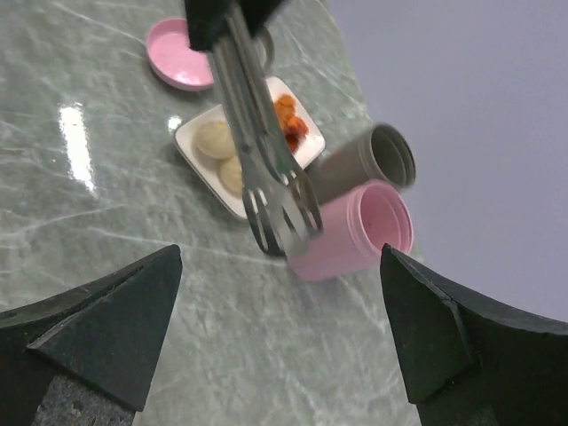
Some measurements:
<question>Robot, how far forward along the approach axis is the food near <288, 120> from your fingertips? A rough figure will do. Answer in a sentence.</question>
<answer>Projected onto the approach axis, the distance from the fingertips to the food near <288, 120> comes to 15 in.</answer>
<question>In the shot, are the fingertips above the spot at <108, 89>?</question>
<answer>No.</answer>
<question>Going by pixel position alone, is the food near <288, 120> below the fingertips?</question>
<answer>No.</answer>
